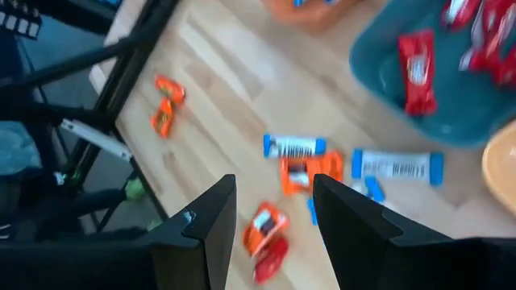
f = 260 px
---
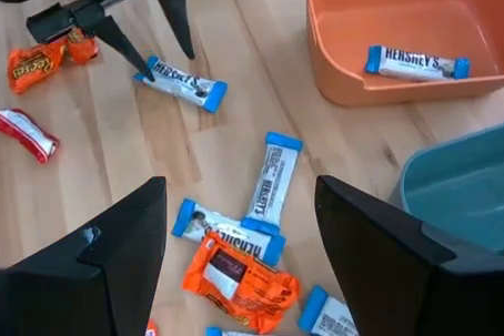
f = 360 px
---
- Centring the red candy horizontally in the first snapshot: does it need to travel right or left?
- Left.
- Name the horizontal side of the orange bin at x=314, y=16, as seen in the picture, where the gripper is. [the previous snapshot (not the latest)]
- Left.
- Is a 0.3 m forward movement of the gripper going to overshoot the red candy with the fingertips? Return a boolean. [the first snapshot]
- True
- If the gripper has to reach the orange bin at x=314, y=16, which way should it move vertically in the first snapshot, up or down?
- Up.
